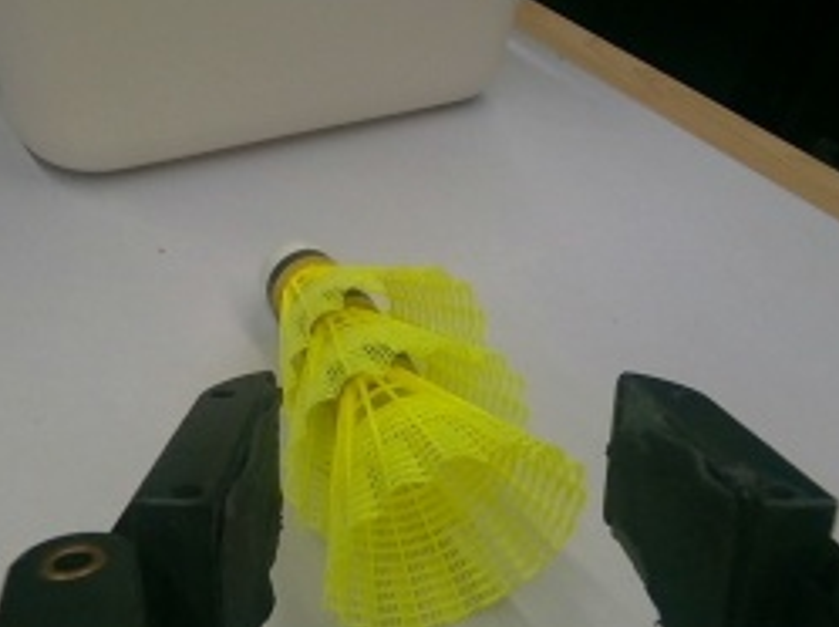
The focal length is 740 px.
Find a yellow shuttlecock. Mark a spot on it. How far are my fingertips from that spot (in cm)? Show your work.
Where the fingertips would meet: at (441, 423), depth ≈ 11.2 cm
Yellow shuttlecock: at (372, 456), depth ≈ 15.7 cm
Forward = object depth − fingertip depth = 15.7 − 11.2 = 4.5 cm
Right of the fingertips ≈ -1.1 cm
Down from the fingertips ≈ 1.0 cm
Straight-line distance = √(forward² + right² + down²) = √(4.5² + (-1.1)² + 1.0²) = 4.7 cm
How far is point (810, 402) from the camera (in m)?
0.26
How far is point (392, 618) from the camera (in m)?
0.18
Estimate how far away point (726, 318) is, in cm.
29.0
